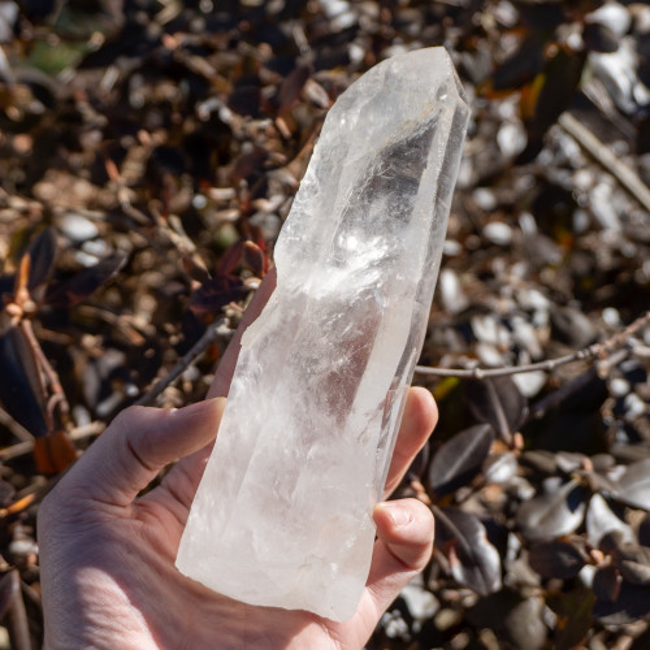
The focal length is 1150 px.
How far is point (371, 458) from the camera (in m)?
0.358
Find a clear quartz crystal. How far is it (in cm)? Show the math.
Location: (333, 349)
Edge pixels: (259, 602), (423, 52)
Size in the image = sqrt((423 - 259)^2 + (602 - 52)^2) = 574 px
True size ≈ 18.0 cm
Distance from the camera = focal length * true size / size in the image = 1150 * 18.0 / 574 = 36.1 cm
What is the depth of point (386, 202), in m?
0.368
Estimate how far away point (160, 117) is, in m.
0.535
